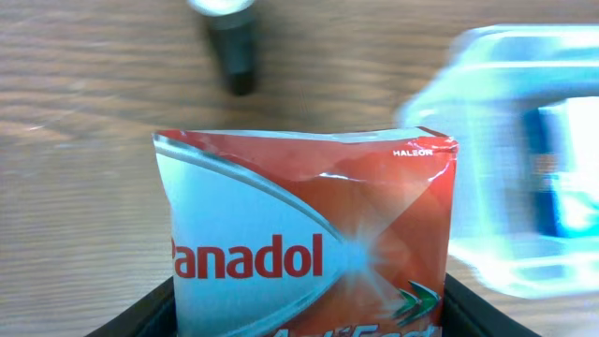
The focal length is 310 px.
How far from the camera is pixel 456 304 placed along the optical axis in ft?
0.218

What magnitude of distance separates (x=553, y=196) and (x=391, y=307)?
239mm

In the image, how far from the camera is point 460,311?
65 millimetres

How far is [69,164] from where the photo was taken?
0.206m

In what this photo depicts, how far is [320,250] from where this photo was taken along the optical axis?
0.208 ft

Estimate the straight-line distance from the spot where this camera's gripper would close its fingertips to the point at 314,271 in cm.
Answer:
3.5

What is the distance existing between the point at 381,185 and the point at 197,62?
20.5 centimetres

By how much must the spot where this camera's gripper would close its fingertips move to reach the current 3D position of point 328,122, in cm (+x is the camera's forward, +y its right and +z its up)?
(14.0, 2.2, 7.0)

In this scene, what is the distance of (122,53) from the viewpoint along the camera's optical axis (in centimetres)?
21.9

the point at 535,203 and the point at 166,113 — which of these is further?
the point at 535,203

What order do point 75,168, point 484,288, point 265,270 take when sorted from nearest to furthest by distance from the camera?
point 265,270 < point 75,168 < point 484,288

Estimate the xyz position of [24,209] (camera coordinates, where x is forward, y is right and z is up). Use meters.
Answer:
(0.199, -0.184, -0.026)

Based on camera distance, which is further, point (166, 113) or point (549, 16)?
point (549, 16)

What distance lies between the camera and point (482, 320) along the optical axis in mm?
59

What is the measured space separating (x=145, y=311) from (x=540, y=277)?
30.0cm

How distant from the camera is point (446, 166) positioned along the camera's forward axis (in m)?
0.068

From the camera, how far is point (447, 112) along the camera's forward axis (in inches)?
9.86

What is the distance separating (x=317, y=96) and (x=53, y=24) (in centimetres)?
19.6

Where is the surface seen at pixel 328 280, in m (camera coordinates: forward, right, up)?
(0.063, 0.005, -0.023)

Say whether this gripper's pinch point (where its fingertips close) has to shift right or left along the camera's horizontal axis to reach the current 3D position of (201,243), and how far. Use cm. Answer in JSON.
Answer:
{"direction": "left", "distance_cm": 2.0}

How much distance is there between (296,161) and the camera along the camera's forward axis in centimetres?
6.5

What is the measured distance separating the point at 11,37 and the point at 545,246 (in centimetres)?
43.5

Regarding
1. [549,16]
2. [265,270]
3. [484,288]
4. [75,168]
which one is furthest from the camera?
[549,16]

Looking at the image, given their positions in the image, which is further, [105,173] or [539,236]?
[539,236]

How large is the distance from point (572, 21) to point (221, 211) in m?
0.373

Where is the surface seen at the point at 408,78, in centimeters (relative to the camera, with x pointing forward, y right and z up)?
(24.9, 8.7, 7.5)

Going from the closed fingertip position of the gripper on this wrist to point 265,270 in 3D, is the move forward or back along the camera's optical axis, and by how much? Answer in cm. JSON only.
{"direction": "back", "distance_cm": 3.3}
